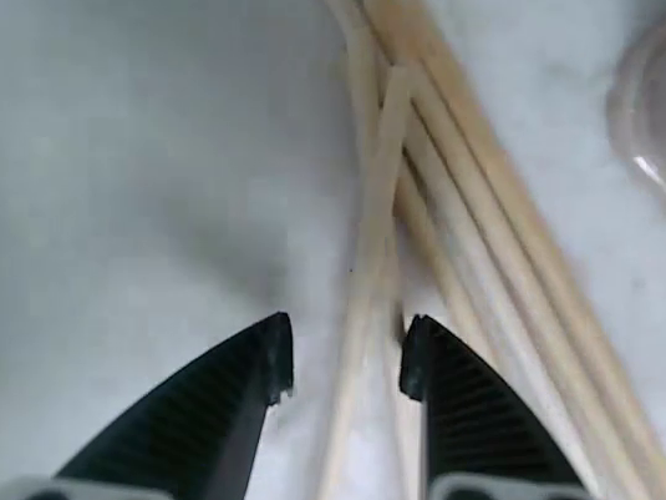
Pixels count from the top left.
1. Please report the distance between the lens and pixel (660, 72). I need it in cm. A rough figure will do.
13
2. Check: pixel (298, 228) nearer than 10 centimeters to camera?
nope
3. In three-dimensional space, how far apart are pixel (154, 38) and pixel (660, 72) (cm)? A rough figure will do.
11
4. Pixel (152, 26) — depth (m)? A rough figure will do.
0.12
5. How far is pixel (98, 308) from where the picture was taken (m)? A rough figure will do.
0.14
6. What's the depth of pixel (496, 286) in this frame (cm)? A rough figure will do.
14
